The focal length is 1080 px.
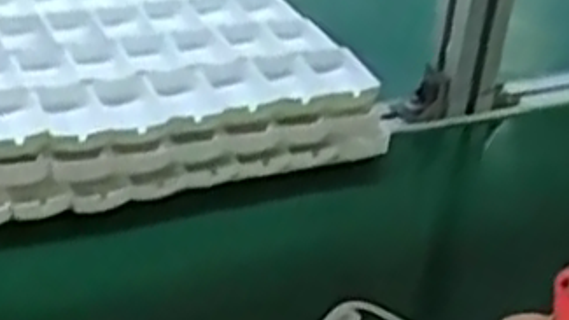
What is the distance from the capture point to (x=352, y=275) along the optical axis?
0.82m

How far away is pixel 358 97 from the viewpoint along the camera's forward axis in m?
0.78

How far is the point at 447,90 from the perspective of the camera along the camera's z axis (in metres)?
0.88

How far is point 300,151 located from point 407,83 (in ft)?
0.57

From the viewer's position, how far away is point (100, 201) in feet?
2.28

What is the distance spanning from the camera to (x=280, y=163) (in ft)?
2.51

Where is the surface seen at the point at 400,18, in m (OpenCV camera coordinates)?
(0.092, -0.114, 0.895)

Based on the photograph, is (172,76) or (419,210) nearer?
(172,76)

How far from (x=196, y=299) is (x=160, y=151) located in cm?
10.0

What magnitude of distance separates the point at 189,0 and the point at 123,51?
0.400 ft

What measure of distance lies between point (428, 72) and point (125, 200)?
29.6cm

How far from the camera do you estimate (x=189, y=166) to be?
2.381 feet

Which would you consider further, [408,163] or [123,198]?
[408,163]

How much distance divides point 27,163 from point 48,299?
0.10 m

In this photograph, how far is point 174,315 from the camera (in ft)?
2.28

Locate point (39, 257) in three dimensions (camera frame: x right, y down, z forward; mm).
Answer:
(-159, 64, 689)

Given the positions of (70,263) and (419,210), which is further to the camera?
(419,210)

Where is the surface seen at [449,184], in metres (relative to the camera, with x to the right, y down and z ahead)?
(0.134, 0.021, 0.908)

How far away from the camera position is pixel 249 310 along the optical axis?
2.381ft

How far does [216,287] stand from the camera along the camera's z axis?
71.5cm

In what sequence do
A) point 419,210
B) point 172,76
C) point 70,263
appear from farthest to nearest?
point 419,210, point 172,76, point 70,263

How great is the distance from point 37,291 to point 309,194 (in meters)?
0.21

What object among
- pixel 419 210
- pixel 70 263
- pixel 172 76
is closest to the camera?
pixel 70 263
